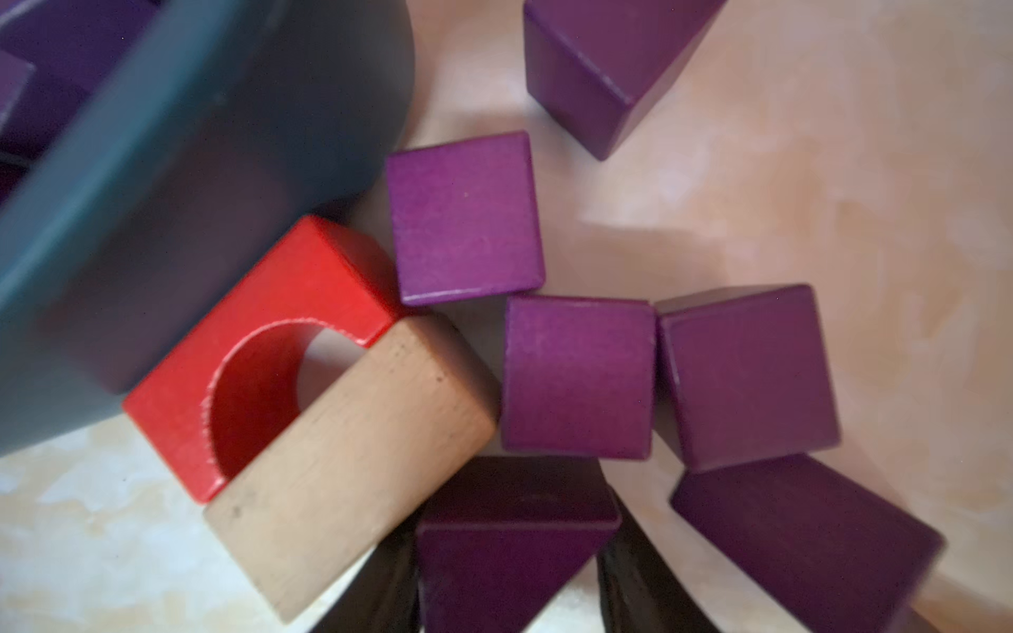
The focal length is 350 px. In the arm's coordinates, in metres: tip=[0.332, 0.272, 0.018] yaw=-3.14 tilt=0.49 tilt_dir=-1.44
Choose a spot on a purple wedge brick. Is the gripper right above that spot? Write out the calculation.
Purple wedge brick: at (514, 499)
Going straight down, the gripper lands at: (510, 507)
Offset right in the image: about 0.002 m
Offset up in the image: about 0.009 m
Image right, in the arm's axes = (cos(yaw), sin(yaw)) = (cos(-3.14), sin(-3.14)) = (-1.000, -0.002)
Image up, in the arm's axes = (-sin(yaw), cos(yaw)) = (0.002, -1.000)
Move = offset right * image right + offset up * image up = 0.002 * (-1.000, -0.002) + 0.009 * (0.002, -1.000) = (-0.002, -0.009) m
New position = tip + move = (0.332, 0.272) + (-0.002, -0.009) = (0.330, 0.263) m
Length of the move = sqrt((-0.002)^2 + (-0.009)^2) = 0.009 m
Lined up (within 0.02 m)? 0.009 < 0.02, so yes
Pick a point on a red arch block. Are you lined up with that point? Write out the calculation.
Red arch block: at (263, 350)
Going straight down, the gripper lands at: (510, 507)
Offset right in the image: about -0.057 m
Offset up in the image: about 0.040 m
Image right, in the arm's axes = (cos(yaw), sin(yaw)) = (cos(-3.14), sin(-3.14)) = (-1.000, -0.002)
Image up, in the arm's axes = (-sin(yaw), cos(yaw)) = (0.002, -1.000)
Move = offset right * image right + offset up * image up = -0.057 * (-1.000, -0.002) + 0.040 * (0.002, -1.000) = (0.057, -0.040) m
New position = tip + move = (0.332, 0.272) + (0.057, -0.040) = (0.389, 0.232) m
Length of the move = sqrt(0.057^2 + (-0.040)^2) = 0.070 m
Lined up (within 0.02 m)? 0.070 >= 0.02, so no
